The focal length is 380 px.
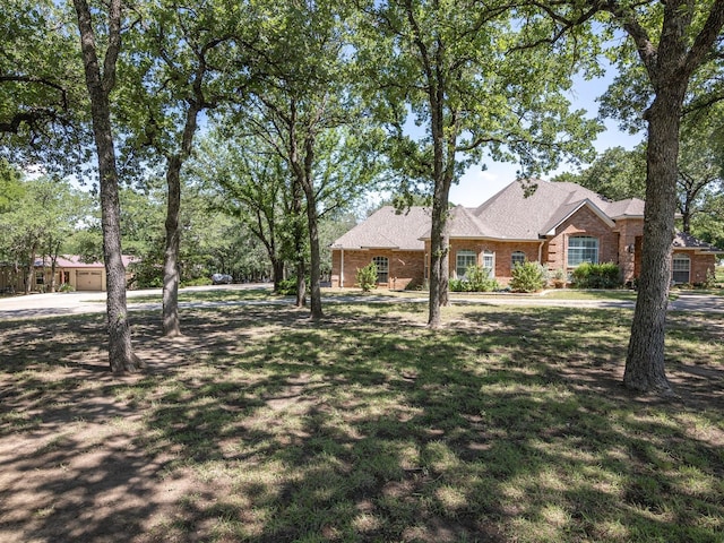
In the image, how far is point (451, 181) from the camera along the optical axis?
47.6ft

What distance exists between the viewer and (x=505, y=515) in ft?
9.05

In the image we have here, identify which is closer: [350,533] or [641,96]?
[350,533]

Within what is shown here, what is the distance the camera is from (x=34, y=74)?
361 inches

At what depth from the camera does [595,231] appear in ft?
80.0

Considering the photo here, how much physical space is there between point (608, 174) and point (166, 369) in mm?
40877

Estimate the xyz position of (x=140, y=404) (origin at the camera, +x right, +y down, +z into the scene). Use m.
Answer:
(-2.92, 1.76, 4.96)

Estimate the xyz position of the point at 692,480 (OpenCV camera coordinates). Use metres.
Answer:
(2.84, 1.79, 3.22)

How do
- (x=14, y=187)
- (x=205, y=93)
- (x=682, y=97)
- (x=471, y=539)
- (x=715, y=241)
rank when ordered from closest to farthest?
(x=471, y=539), (x=682, y=97), (x=205, y=93), (x=14, y=187), (x=715, y=241)

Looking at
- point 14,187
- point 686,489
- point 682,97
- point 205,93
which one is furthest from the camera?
point 14,187

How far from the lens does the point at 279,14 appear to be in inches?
350

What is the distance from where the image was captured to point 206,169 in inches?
807

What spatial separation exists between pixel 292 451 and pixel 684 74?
6.95 metres

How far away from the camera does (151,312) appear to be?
47.9 ft

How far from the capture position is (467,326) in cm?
1075

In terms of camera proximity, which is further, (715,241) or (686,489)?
(715,241)

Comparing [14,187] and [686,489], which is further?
[14,187]

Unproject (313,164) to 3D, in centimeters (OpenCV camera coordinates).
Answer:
(-243, -540, 1897)

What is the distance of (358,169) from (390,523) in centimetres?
1759

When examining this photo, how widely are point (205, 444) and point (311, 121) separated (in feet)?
35.5

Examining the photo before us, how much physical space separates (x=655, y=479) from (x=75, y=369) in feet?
27.2

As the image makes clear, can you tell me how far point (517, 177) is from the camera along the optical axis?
47.0 feet

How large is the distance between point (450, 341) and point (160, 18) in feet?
30.4
